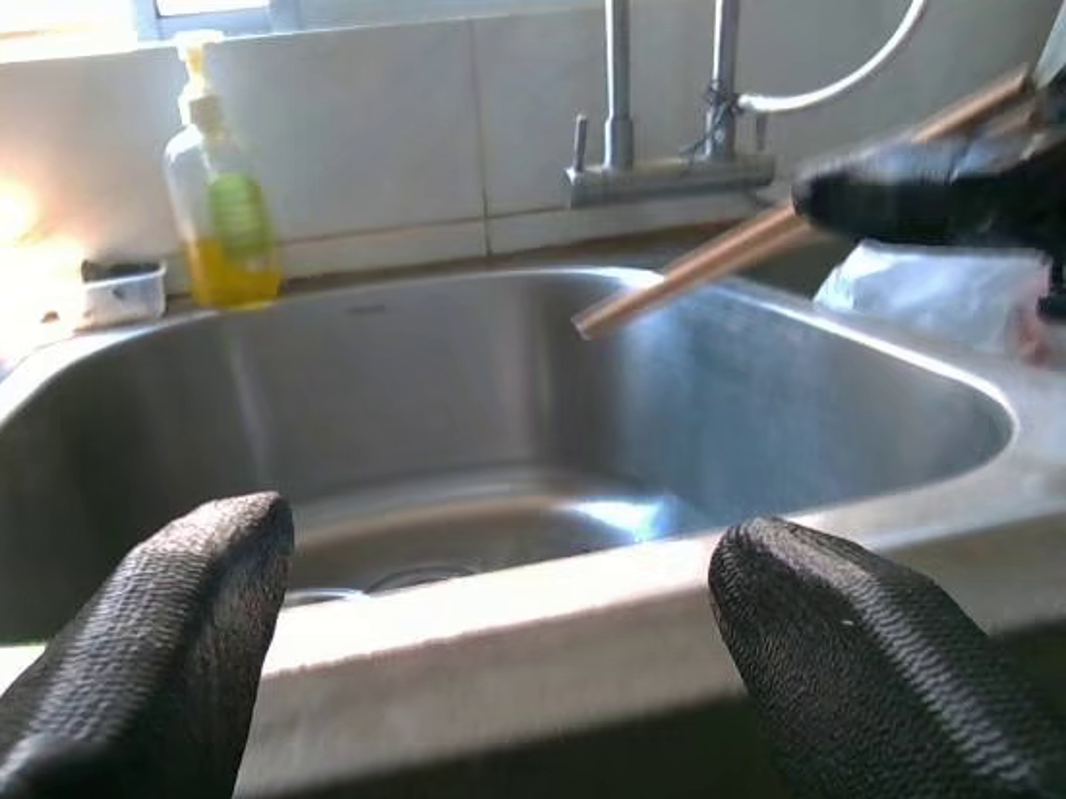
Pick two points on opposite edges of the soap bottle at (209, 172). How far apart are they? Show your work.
Actual size ≈ 6.0 cm
Opposite edges: (169, 181), (250, 163)
Size in pixels = √((250 − 169)² + (181 − 163)²) = 83 px
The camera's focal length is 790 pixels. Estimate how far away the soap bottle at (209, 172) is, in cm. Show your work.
Distance = focal length × actual size / size in pixels = 790 × 6.0 / 83 = 57.1 cm
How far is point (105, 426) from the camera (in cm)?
50.4
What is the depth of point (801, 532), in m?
0.091
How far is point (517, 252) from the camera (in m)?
0.677
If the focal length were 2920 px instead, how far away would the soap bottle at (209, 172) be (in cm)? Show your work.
Distance = focal length × actual size / size in pixels = 2920 × 6.0 / 83 = 211.1 cm
